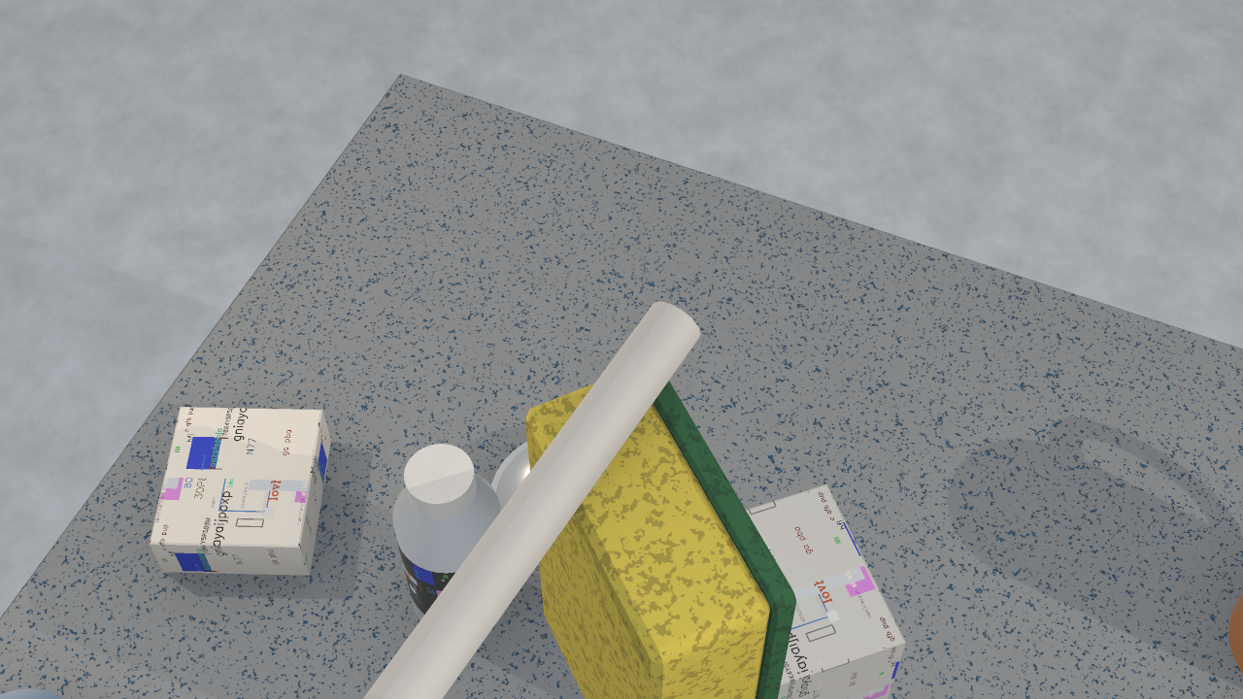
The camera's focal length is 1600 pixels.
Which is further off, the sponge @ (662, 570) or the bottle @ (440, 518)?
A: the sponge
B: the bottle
B: the bottle
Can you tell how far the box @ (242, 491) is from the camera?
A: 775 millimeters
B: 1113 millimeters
A: 775 millimeters
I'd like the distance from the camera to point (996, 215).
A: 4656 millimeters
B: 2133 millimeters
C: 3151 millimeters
B: 2133 millimeters
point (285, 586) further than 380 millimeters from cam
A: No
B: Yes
B: Yes
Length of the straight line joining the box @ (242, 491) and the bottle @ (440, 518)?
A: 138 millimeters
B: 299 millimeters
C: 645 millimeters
A: 138 millimeters
